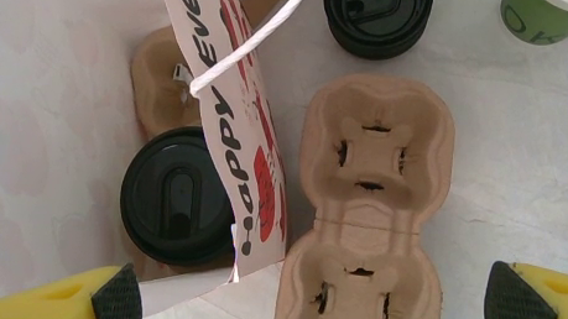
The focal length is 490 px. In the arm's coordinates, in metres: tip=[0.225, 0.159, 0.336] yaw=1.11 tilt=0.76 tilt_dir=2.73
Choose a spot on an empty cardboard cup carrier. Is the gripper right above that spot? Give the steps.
Empty cardboard cup carrier: pixel (371, 229)
Spot straight below the gripper: (331, 264)
Gap right in the picture ≈ 0.028 m
Gap up in the picture ≈ 0.023 m
Picture right, in the arm's axes = (cos(yaw), sin(yaw)) = (cos(1.11), sin(1.11)) = (0.445, 0.896)
Picture up, in the arm's axes = (-sin(yaw), cos(yaw)) = (-0.896, 0.445)
Move = gap right × picture right + gap up × picture up = 0.028 × (0.445, 0.896) + 0.023 × (-0.896, 0.445) = (-0.008, 0.035) m
New position = tip + move = (0.225, 0.159) + (-0.008, 0.035) = (0.217, 0.194) m
Distance to move = √((-0.008)² + 0.035²) = 0.036 m
Lined up (within 0.02 m)? 0.036 ≥ 0.02, so no
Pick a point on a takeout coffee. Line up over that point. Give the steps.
Takeout coffee: pixel (176, 198)
Spot straight below the gripper: (331, 264)
Gap right in the picture ≈ -0.097 m
Gap up in the picture ≈ 0.042 m
Picture right, in the arm's axes = (cos(yaw), sin(yaw)) = (cos(1.11), sin(1.11)) = (0.445, 0.896)
Picture up, in the arm's axes = (-sin(yaw), cos(yaw)) = (-0.896, 0.445)
Move = gap right × picture right + gap up × picture up = -0.097 × (0.445, 0.896) + 0.042 × (-0.896, 0.445) = (-0.081, -0.068) m
New position = tip + move = (0.225, 0.159) + (-0.081, -0.068) = (0.144, 0.091) m
Distance to move = √((-0.081)² + (-0.068)²) = 0.106 m
Already lined up (within 0.02 m)? 0.106 ≥ 0.02, so no
